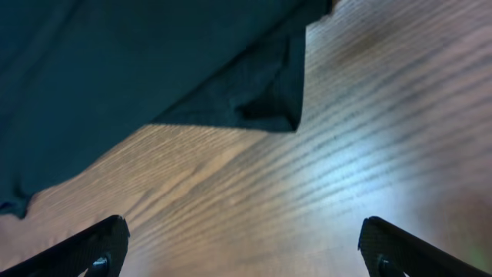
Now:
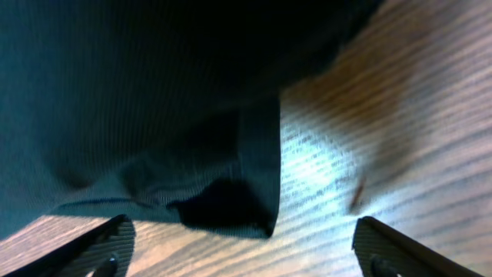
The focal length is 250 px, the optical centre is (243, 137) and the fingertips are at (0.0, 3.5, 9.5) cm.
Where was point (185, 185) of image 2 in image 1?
[250, 87]
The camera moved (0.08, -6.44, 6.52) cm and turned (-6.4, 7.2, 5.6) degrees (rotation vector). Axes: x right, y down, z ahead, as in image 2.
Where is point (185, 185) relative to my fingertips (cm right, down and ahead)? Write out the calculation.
Match in image 1: (250, 87)
Lens distortion: small
Without the rotation = (250, 87) rotated by (6.4, -7.2, -5.6) degrees = (212, 58)
Disparity in y = 58 - 185 = -127 px
Pixels from centre = 58 - 137 = -79 px
Depth = (focal length * move down - pixels from centre * move ahead) / disparity = (250 * (-6.44) - (-79) * 6.52) / (-127) = (-1610 - (-515.08)) / (-127) = -1094.92 / (-127) = 8.6 cm
Right of the camera = (x - centre x) * depth / focal length = (185 - 243) * 8.6 / 250 = -2.0 cm
Down from the camera = (y - centre y) * depth / focal length = (185 - 137) * 8.6 / 250 = 1.7 cm
Offset = (right, down, depth) - fingertips = (-2.0, 1.7, 8.6) - (0.0, 3.5, 9.5) = (-2.0, -1.8, -0.9) cm
If I closed now, would that point be between the fingertips? no
